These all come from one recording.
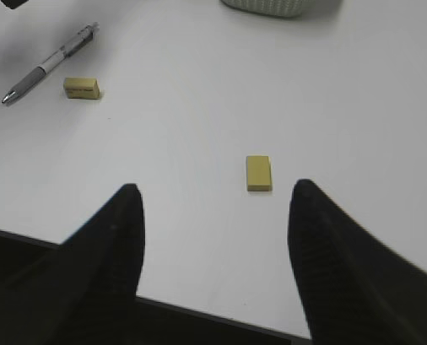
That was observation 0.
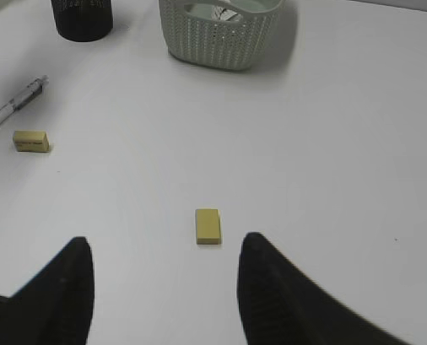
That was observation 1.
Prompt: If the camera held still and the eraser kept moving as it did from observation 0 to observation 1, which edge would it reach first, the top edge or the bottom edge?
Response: the bottom edge

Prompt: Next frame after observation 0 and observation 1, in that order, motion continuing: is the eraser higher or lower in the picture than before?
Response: lower

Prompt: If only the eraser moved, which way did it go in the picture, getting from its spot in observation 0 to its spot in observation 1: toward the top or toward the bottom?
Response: toward the bottom

